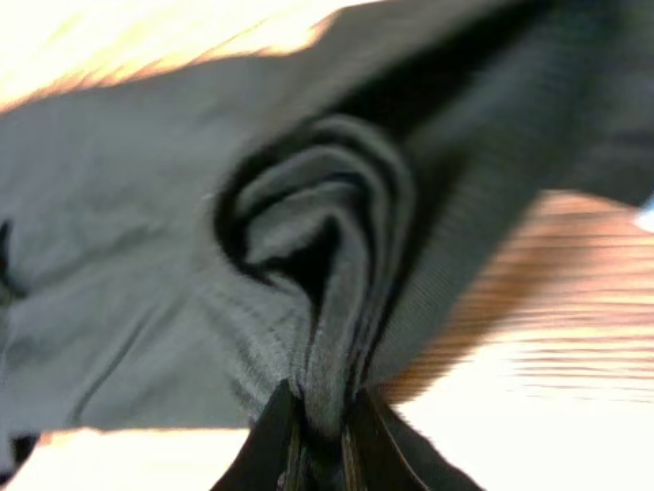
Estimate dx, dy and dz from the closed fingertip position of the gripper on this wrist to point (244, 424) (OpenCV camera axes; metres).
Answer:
(-0.050, 0.078, 0.181)

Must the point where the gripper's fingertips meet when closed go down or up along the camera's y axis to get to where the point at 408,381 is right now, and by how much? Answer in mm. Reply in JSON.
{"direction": "down", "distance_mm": 36}

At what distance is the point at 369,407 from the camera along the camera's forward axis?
0.077 m

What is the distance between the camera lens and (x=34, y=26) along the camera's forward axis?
0.898 ft

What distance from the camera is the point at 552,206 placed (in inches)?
7.21

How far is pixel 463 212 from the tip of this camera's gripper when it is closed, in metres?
0.127

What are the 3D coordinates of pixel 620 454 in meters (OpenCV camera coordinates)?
(0.129, 0.092, 0.196)

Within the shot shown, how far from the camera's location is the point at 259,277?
0.742 feet

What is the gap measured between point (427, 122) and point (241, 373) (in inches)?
6.89

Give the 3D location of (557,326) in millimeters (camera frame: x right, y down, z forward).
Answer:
(100, 35, 193)

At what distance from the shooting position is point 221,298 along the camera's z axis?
0.256m

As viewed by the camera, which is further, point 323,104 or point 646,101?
point 323,104

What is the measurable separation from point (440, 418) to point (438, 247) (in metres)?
0.092

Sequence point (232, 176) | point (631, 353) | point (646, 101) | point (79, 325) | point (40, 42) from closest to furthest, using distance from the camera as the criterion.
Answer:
point (646, 101) < point (631, 353) < point (232, 176) < point (40, 42) < point (79, 325)

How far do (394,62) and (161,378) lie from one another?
0.243 metres

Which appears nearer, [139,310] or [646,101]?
[646,101]

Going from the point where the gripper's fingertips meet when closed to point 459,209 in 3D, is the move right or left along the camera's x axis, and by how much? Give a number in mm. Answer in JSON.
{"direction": "right", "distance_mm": 60}

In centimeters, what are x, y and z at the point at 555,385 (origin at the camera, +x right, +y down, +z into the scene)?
(10.3, 6.3, 20.0)

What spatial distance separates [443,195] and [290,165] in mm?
71

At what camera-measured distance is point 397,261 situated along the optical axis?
198 millimetres

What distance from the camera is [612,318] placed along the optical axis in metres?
0.183

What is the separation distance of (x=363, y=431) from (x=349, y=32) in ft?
0.572

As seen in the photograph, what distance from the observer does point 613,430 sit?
0.194 metres

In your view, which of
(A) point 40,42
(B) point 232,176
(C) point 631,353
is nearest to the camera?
(C) point 631,353

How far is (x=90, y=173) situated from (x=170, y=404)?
161 millimetres

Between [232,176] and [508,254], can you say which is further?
[232,176]

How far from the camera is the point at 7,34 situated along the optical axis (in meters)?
0.285
